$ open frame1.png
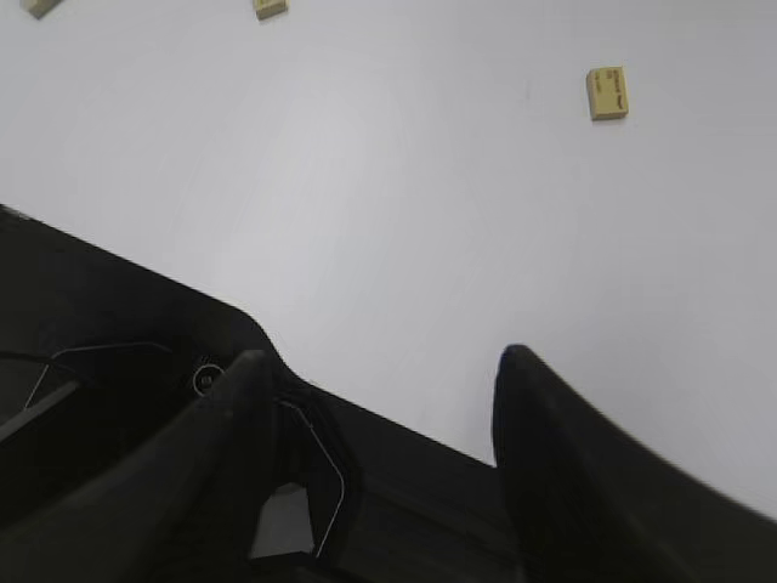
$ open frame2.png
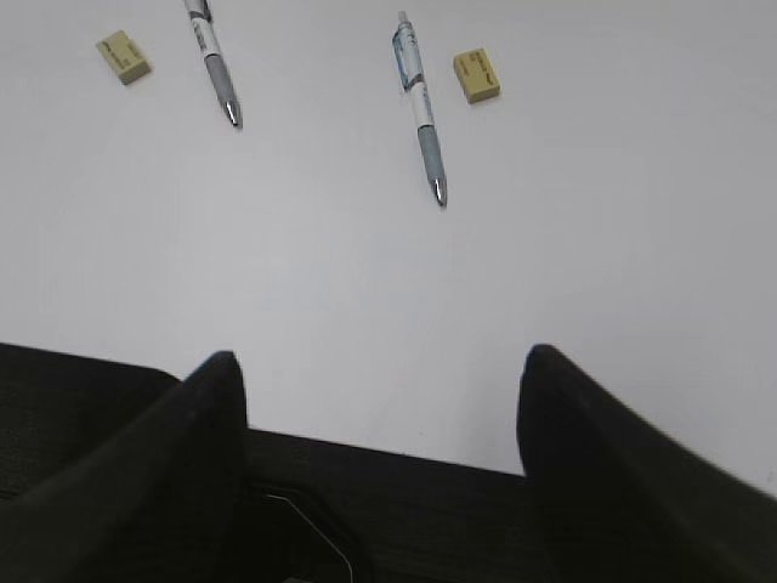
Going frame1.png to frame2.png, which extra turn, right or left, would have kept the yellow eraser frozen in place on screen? Left.
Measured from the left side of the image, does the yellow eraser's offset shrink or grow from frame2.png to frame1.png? Grow.
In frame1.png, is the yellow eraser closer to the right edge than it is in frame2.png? Yes.
